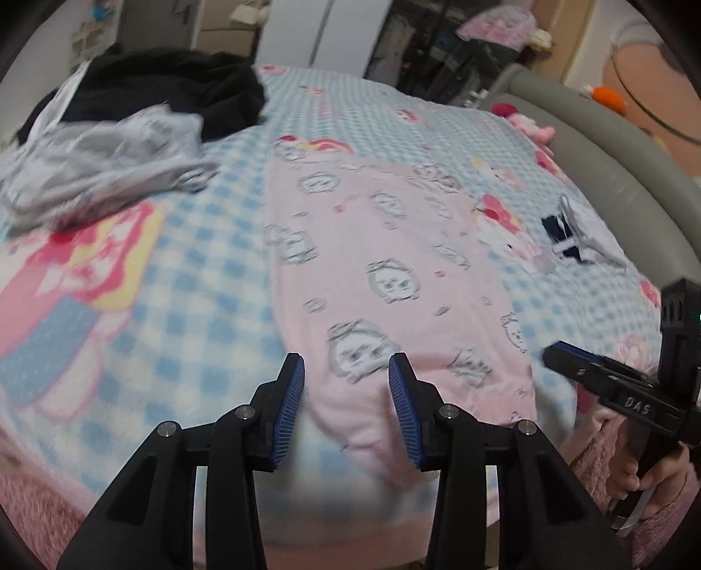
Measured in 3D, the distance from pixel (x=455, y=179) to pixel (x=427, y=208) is 0.166 m.
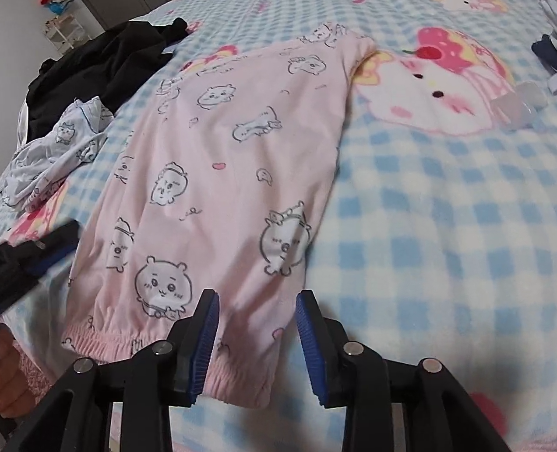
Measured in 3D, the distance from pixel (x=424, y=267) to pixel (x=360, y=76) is 0.181 m.
